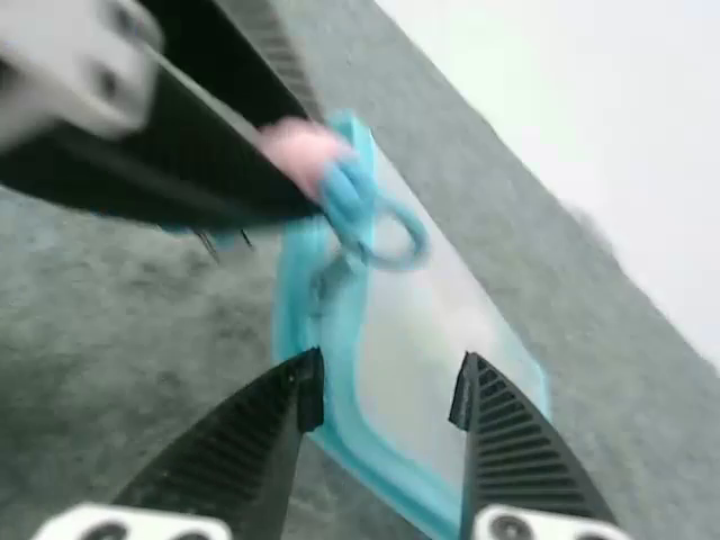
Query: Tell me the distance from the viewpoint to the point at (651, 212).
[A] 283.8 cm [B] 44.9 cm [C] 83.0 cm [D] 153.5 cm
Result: [B] 44.9 cm
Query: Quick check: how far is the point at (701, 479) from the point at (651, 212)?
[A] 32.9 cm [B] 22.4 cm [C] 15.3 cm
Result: [B] 22.4 cm
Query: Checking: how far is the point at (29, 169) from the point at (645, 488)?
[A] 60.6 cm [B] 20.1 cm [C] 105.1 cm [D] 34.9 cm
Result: [D] 34.9 cm
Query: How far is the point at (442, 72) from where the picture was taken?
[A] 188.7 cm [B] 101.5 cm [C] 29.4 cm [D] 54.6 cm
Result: [D] 54.6 cm
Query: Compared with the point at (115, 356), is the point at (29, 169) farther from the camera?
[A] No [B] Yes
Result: [A] No
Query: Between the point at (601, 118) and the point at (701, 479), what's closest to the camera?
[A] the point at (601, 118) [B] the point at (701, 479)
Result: [B] the point at (701, 479)
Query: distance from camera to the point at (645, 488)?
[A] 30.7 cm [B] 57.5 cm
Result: [A] 30.7 cm
